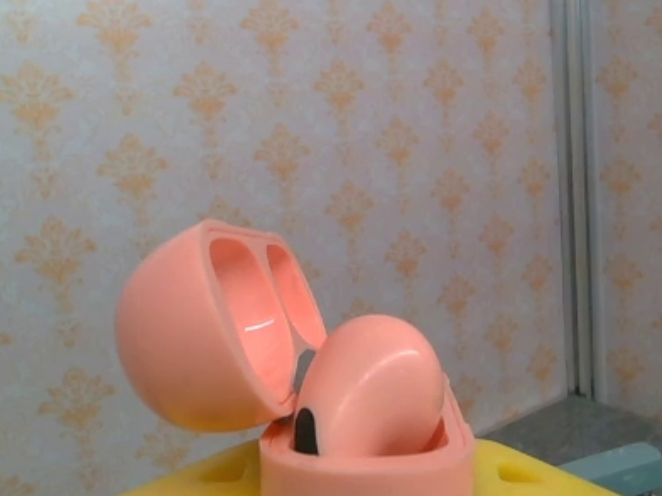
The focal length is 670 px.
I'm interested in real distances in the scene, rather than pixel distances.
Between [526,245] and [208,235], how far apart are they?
2.680 ft

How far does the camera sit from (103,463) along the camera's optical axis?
22.67 inches

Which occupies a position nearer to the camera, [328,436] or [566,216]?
[328,436]

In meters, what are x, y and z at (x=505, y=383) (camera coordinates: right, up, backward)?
(0.223, -0.173, -0.839)

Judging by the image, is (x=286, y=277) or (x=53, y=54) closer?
(x=286, y=277)

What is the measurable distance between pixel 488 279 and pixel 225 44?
0.420 m

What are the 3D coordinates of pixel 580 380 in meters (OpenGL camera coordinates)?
(0.339, -0.180, -0.891)

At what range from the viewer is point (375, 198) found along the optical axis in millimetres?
710

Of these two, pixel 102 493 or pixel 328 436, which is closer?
pixel 328 436

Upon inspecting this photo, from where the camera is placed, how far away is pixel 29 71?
1.712 ft

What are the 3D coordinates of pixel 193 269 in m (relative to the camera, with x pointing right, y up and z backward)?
(-0.013, -0.002, -0.062)

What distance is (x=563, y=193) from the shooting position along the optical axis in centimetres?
86.1

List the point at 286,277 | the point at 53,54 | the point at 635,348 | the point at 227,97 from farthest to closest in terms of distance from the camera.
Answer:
the point at 635,348
the point at 227,97
the point at 53,54
the point at 286,277

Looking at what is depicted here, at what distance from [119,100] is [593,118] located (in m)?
0.584

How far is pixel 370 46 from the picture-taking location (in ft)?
2.265

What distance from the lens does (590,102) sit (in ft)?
2.718

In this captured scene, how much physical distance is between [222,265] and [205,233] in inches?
0.53

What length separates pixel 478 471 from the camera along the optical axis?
0.078m

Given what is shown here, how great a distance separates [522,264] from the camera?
840mm

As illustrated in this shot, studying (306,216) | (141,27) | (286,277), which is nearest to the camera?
(286,277)

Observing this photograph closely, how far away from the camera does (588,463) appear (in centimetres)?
56.6

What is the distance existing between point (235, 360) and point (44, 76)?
1.755 ft
